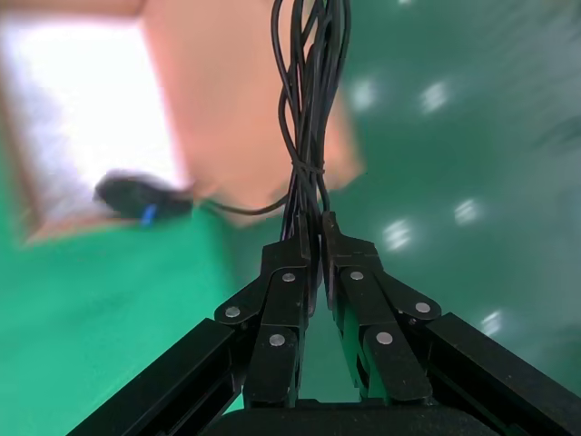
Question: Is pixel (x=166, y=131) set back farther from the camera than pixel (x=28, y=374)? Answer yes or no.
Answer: yes

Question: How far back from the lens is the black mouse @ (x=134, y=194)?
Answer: Approximately 447 millimeters.

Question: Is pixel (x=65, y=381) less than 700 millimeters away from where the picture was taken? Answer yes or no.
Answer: yes

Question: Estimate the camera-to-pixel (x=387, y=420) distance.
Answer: The camera is 67 millimeters from pixel (x=387, y=420).

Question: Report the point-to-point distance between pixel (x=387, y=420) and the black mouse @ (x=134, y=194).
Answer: The distance is about 430 millimeters.

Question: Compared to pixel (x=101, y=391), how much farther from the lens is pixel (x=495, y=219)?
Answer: 617 millimeters more distance.

